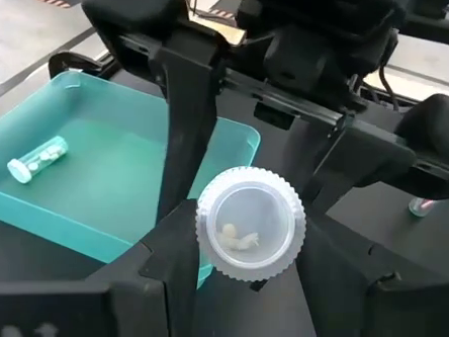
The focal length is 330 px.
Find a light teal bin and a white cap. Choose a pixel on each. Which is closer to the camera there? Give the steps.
Light teal bin: at (85, 204), depth ≈ 34.8 cm
White cap: at (251, 221), depth ≈ 9.4 cm
Depths: 9.4 < 34.8
Closer: white cap
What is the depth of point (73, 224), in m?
0.26
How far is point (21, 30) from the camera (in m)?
2.12
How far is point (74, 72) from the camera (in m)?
0.40
